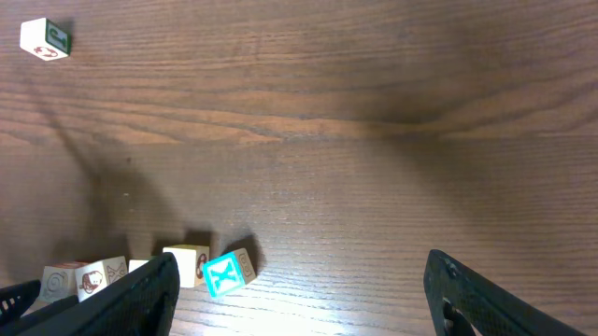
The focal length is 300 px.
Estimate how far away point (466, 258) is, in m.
0.244
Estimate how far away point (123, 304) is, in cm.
6.7
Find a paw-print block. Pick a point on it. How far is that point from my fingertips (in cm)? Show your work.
Where the fingertips would meet: pixel (295, 278), depth ≈ 9.5 cm
Paw-print block: pixel (229, 272), depth ≈ 24.0 cm
Ahead = object depth − fingertip depth = 24.0 − 9.5 = 14.5 cm
Right of the fingertips ≈ -5.3 cm
Down from the fingertips ≈ 4.9 cm
Distance = √(ahead² + right² + down²) = √(14.5² + (-5.3)² + 4.9²) = 16.2 cm
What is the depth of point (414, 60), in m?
0.277
